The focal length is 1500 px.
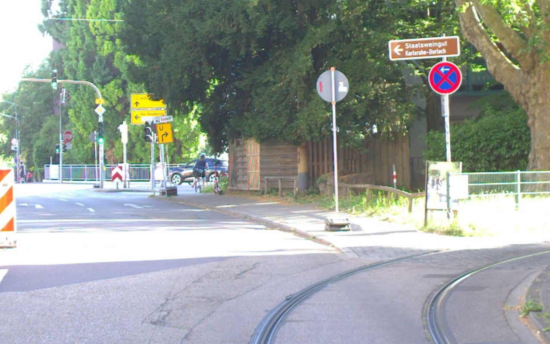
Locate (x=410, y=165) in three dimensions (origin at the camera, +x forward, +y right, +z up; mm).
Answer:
(46090, 4162, 212)

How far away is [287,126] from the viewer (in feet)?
146

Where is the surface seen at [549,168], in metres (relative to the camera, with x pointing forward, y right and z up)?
(38.39, 7.00, 0.08)

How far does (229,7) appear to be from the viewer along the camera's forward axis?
145ft

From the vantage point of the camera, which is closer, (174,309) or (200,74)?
(174,309)

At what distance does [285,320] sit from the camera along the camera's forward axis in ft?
47.7

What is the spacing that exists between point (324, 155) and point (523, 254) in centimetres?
2516

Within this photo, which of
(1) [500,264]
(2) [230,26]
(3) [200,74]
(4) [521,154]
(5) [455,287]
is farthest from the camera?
(3) [200,74]

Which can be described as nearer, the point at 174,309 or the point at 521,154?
the point at 174,309

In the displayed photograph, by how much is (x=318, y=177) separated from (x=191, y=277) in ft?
94.2

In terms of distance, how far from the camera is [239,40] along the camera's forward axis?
44168mm

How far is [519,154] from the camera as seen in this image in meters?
41.0

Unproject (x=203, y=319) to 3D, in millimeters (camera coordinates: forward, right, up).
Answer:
(14303, -683, -1399)

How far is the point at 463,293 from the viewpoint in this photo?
16.9 metres

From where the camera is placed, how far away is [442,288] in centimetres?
1737

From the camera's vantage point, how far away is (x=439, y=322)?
46.3ft

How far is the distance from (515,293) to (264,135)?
107ft

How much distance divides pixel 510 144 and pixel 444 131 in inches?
303

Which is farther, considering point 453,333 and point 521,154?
point 521,154

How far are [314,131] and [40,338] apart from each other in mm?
31582

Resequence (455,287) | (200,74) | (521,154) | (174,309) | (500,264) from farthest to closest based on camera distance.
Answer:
(200,74) > (521,154) > (500,264) > (455,287) > (174,309)

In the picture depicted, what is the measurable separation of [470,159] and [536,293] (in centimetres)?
2483

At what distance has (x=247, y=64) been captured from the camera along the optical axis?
4952cm
